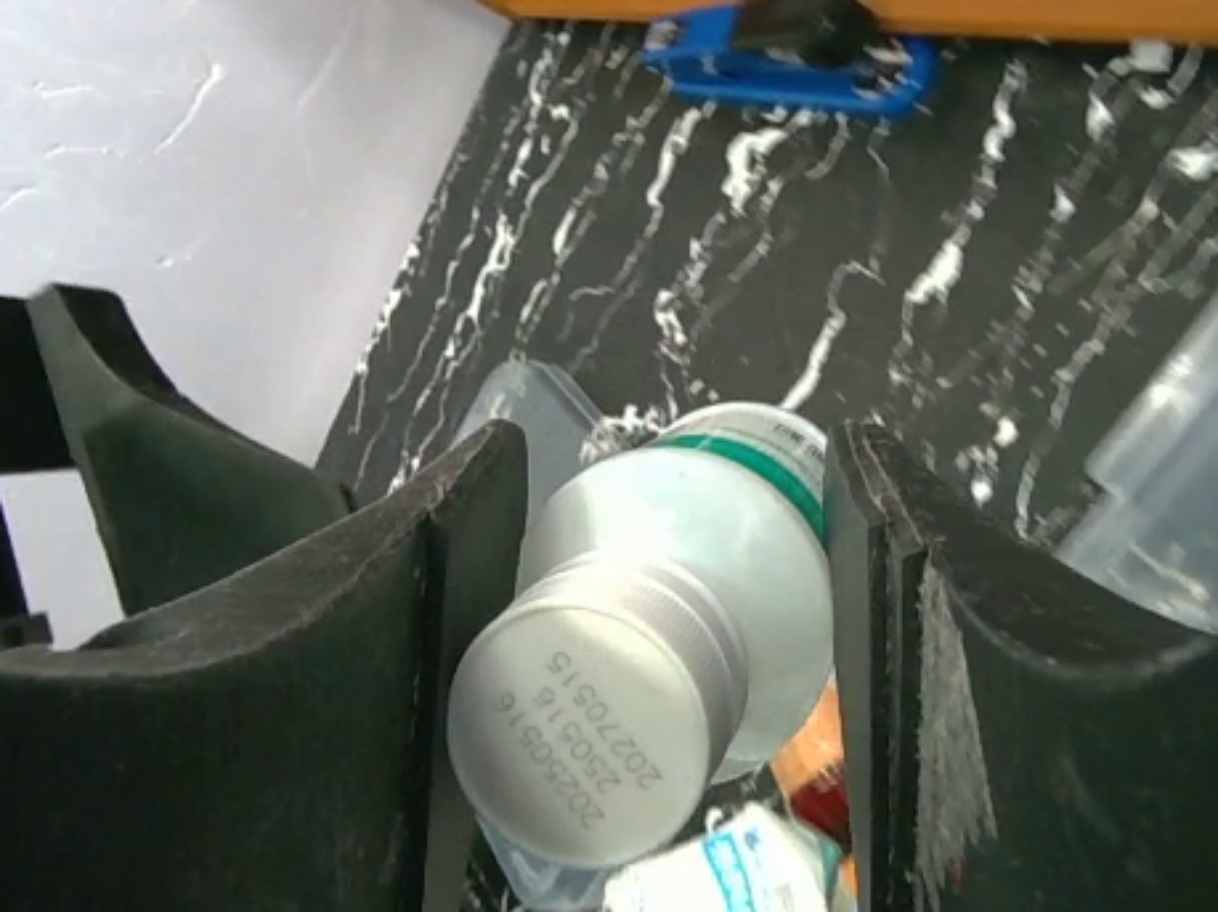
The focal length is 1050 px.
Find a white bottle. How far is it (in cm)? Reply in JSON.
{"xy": [659, 656], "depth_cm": 10.3}
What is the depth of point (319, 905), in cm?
7.2
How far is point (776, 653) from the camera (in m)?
0.128
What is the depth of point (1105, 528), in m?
0.211
